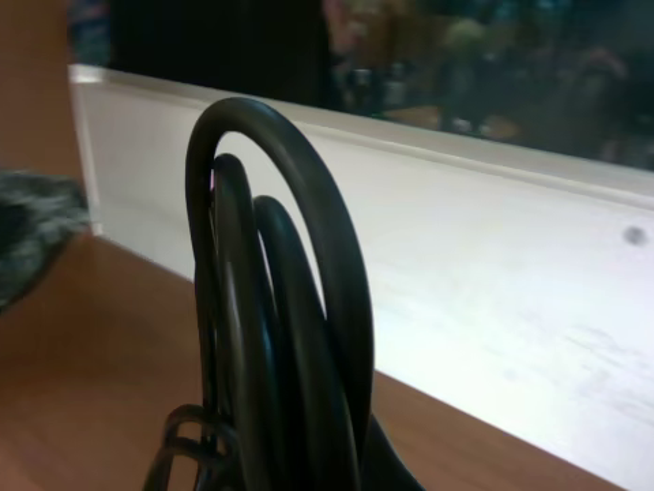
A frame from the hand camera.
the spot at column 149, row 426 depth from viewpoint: 60.3 cm
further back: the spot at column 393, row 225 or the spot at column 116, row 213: the spot at column 116, row 213
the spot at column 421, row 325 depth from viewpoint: 66.9 cm
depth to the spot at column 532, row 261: 54.9 cm
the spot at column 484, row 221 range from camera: 56.7 cm
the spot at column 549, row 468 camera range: 59.8 cm
